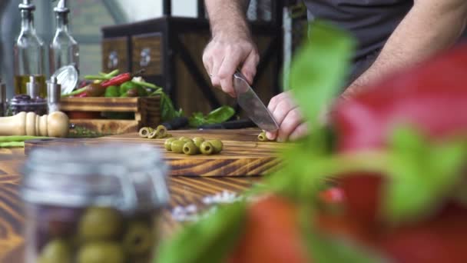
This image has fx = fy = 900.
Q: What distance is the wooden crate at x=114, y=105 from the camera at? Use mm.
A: 1884 millimetres or so.
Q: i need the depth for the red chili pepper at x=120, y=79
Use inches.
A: 82.6 inches, roughly.
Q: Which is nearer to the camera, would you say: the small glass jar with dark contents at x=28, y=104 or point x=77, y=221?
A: That would be point x=77, y=221.
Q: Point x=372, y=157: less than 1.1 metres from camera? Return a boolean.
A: True
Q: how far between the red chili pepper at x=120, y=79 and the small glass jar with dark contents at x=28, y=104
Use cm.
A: It comes to 37.9 centimetres.
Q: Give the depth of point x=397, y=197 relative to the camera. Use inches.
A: 28.8 inches from the camera.
